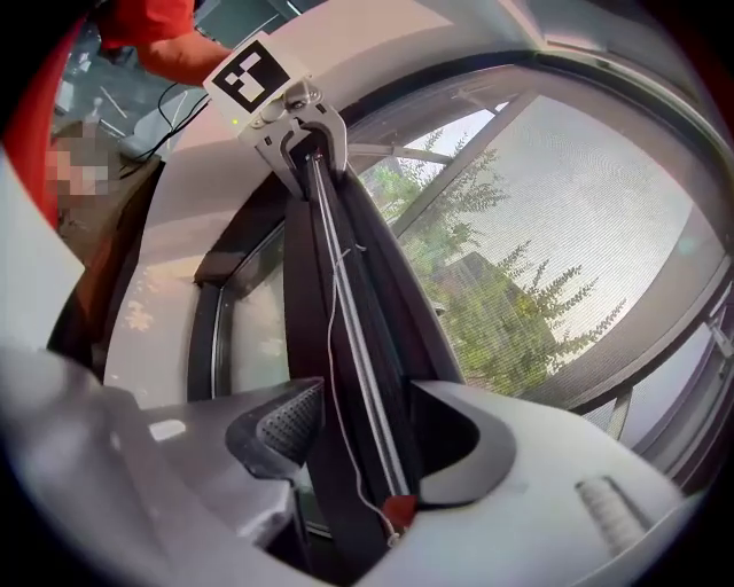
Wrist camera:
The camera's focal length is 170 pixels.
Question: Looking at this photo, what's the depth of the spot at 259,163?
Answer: 319 mm

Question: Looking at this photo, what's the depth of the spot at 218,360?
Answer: 471 mm

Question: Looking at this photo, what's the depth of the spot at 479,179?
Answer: 382 mm

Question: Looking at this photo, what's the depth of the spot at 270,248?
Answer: 490 mm

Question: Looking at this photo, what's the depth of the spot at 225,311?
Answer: 551 mm

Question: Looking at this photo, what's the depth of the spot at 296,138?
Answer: 294 mm

